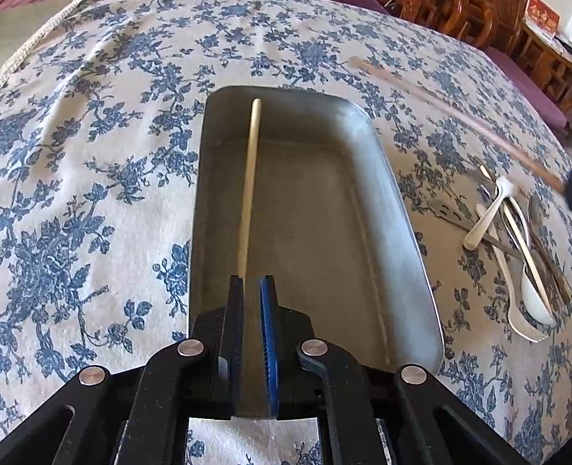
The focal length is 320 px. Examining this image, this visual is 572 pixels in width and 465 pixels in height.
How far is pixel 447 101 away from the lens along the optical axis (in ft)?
1.279

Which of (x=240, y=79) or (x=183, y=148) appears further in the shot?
(x=240, y=79)

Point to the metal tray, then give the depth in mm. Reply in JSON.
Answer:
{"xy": [403, 227], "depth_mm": 183}

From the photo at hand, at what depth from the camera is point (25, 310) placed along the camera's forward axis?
0.485 feet

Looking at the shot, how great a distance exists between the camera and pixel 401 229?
0.609ft

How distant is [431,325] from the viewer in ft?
0.499

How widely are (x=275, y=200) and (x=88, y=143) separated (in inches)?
6.58

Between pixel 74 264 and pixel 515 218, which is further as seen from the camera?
pixel 515 218

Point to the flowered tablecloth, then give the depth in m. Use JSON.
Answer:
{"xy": [45, 164], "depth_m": 0.204}

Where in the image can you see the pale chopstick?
(248, 185)

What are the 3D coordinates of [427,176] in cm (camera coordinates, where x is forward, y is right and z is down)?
(28.8, 13.9, -5.2)

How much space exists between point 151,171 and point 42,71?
0.798 ft

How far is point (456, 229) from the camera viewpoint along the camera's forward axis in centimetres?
26.1

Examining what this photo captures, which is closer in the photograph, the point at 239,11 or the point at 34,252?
the point at 34,252

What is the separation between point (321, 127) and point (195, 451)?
24.7cm

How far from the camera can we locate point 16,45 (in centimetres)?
29.3

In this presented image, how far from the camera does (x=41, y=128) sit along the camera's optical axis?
0.220 metres

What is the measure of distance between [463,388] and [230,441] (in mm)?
162

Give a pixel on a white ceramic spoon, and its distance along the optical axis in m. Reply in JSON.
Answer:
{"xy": [492, 210], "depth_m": 0.266}

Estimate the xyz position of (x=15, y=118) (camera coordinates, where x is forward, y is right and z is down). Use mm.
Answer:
(223, -275, -112)

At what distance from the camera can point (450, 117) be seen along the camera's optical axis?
37.0 cm
